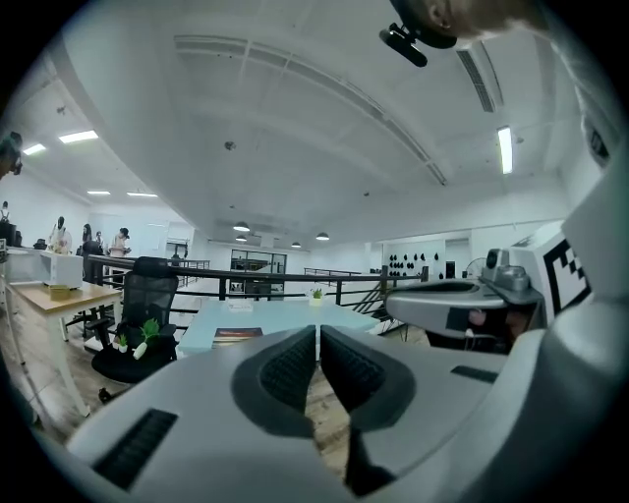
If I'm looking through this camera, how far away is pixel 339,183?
3.70 m.

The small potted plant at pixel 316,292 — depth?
1.32 m.

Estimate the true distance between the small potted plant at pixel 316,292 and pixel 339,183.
3.32 m.

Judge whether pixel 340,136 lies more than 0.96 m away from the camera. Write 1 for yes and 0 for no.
1

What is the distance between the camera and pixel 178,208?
2.69 m.

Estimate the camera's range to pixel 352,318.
0.98 m.

